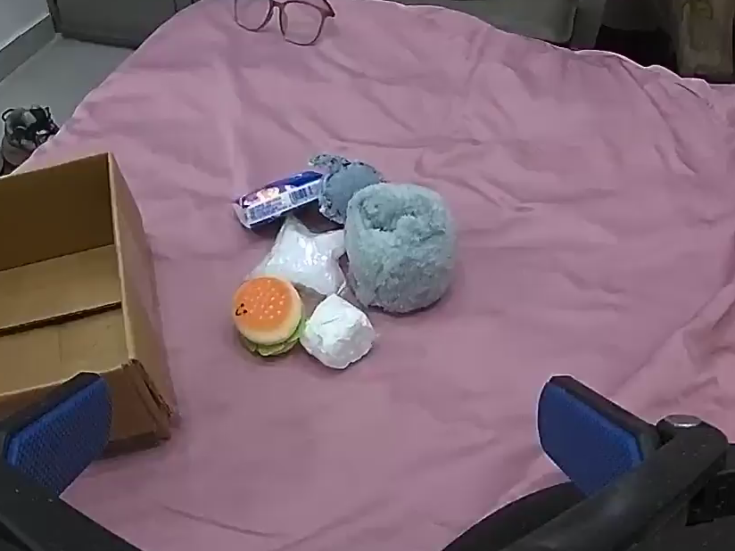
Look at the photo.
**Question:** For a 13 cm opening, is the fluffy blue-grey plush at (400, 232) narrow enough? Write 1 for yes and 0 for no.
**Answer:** 1

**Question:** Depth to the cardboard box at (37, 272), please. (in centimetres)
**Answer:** 52.2

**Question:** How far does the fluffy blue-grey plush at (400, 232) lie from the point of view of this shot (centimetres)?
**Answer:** 45.4

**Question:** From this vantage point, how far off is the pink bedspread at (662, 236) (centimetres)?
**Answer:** 50.8

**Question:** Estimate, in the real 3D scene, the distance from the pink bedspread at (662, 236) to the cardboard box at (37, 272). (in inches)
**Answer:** 20.7

